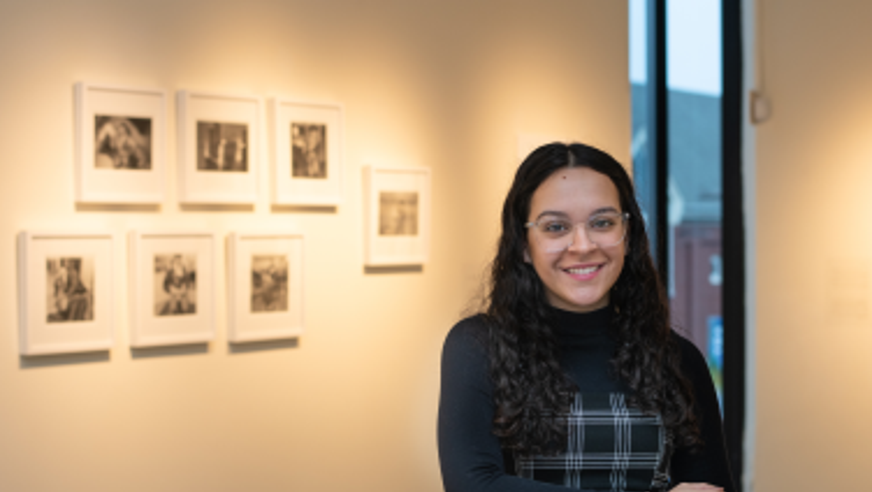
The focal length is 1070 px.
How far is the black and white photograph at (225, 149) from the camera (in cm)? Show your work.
Opposite edges: (196, 146), (248, 146)
Real size ≈ 21.8 cm
Apparent size = 248 - 196 = 52 px
Depth = focal length * real size / apparent size = 1070 * 21.8 / 52 = 448.6 cm
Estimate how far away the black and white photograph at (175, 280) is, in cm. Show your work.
Opposite edges: (175, 253), (175, 315)
Real size ≈ 25.8 cm
Apparent size = 315 - 253 = 62 px
Depth = focal length * real size / apparent size = 1070 * 25.8 / 62 = 445.3 cm
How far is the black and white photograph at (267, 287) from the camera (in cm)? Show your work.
Opposite edges: (269, 254), (269, 312)
Real size ≈ 25.6 cm
Apparent size = 312 - 254 = 58 px
Depth = focal length * real size / apparent size = 1070 * 25.6 / 58 = 472.3 cm
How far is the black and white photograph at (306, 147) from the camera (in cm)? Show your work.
Opposite edges: (308, 123), (309, 178)
Real size ≈ 24.9 cm
Apparent size = sqrt((309 - 308)^2 + (178 - 123)^2) = 55 px
Depth = focal length * real size / apparent size = 1070 * 24.9 / 55 = 484.4 cm
